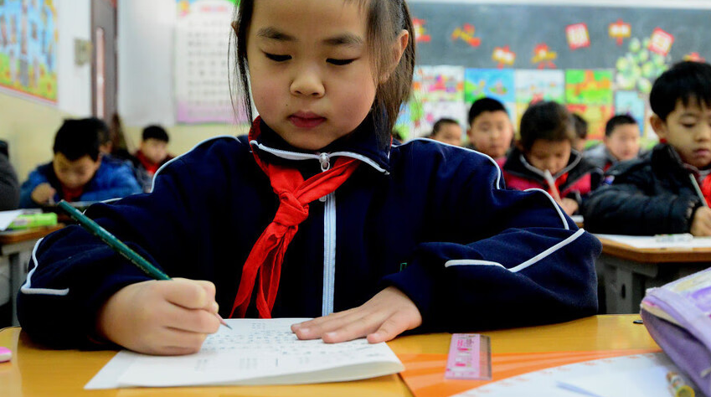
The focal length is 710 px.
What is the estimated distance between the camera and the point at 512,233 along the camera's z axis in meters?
0.85

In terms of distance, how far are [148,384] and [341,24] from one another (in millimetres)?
491

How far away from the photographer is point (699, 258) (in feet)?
5.10

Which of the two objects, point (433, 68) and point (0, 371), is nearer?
point (0, 371)

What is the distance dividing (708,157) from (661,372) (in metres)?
1.83

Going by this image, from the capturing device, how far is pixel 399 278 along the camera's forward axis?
2.55 feet

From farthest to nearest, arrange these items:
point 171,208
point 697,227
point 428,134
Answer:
point 428,134, point 697,227, point 171,208

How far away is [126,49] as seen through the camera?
5.52m

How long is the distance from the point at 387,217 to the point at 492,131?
9.20 feet

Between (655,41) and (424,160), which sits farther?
(655,41)

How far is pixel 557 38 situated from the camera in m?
5.70

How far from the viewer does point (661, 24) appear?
5.73 meters

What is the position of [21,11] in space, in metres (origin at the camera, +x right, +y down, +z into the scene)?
(-1.66, -0.93, 3.57)

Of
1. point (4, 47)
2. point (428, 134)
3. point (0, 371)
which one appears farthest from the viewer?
point (428, 134)

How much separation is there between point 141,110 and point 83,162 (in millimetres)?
2528

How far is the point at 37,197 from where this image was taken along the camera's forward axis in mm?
3066

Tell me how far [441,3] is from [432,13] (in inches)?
4.4

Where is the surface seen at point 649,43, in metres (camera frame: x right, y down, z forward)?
(2.40, -1.26, 5.72)

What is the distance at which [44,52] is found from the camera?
3878 millimetres

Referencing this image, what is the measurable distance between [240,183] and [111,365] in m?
0.40

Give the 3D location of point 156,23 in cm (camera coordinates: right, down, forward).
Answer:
(-154, -136, 553)

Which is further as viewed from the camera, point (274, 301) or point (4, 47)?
point (4, 47)

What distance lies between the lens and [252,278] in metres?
0.92
